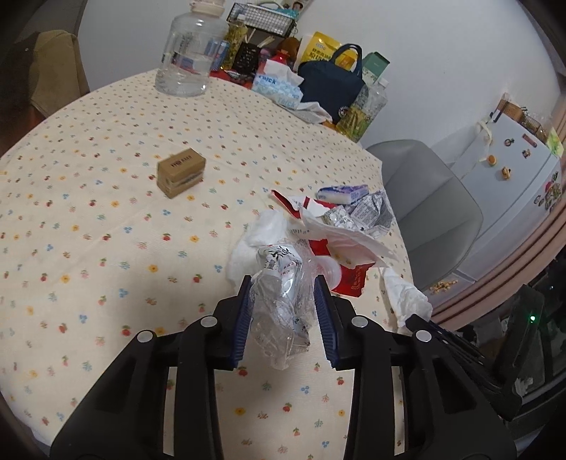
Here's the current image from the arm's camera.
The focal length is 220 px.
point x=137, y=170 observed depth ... 7.6 in.
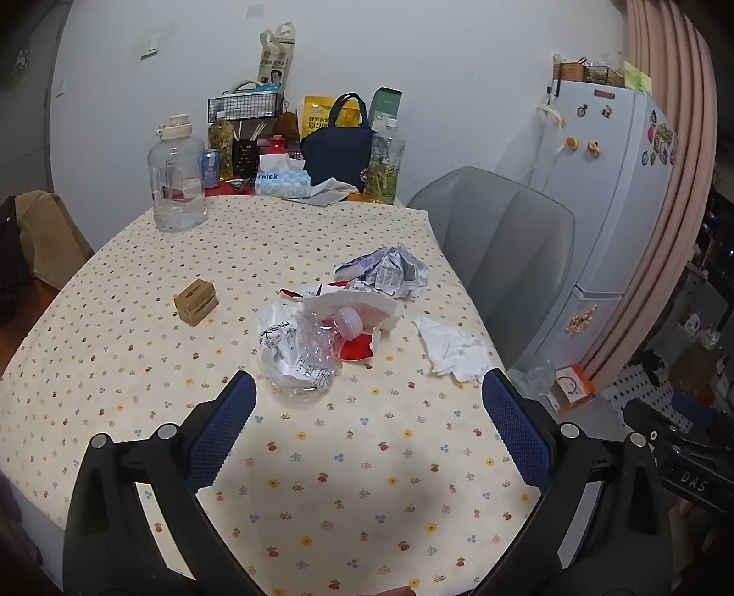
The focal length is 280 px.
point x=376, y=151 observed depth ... 25.5 in.
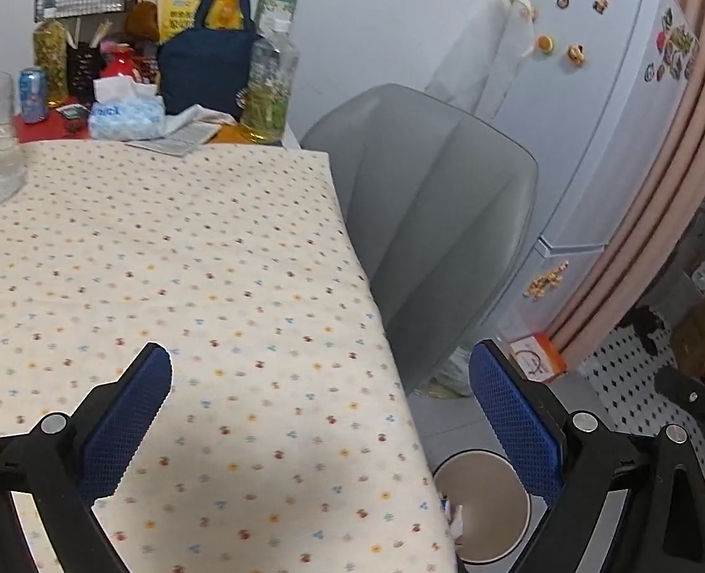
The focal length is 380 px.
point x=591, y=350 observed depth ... 51.8 in.
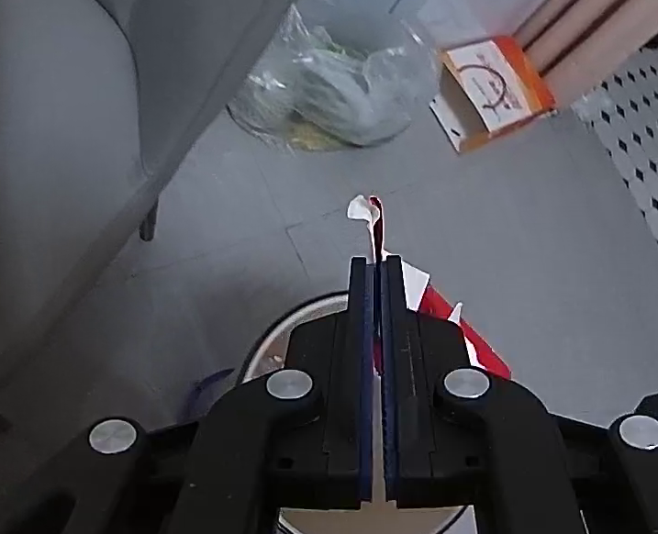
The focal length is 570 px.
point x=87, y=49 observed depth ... 17.3 in.
